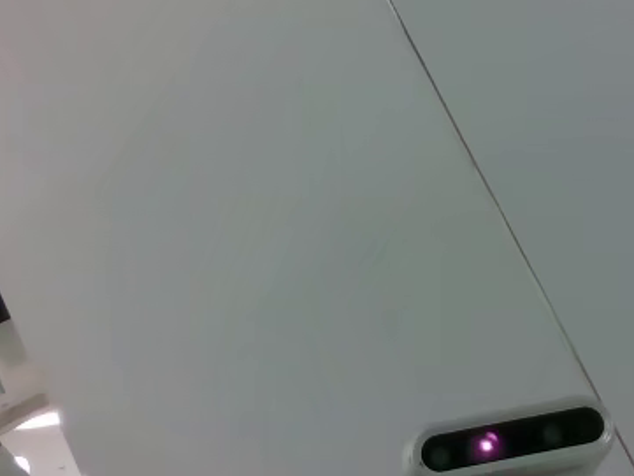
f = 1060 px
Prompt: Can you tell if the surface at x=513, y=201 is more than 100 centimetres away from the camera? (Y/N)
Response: N

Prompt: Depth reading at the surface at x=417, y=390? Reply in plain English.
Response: The camera is separated from the surface at x=417, y=390 by 80.1 centimetres.

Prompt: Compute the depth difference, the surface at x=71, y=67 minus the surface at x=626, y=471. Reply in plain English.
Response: Seen from the camera, the surface at x=71, y=67 lies further off than the surface at x=626, y=471 by about 12.6 centimetres.

